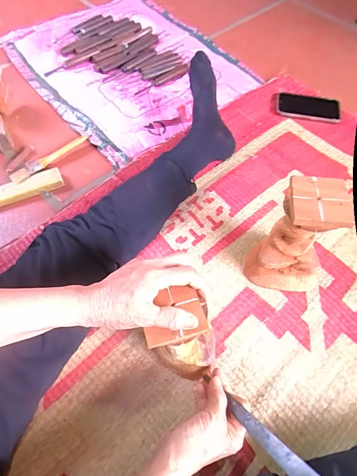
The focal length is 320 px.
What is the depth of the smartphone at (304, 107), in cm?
74.9
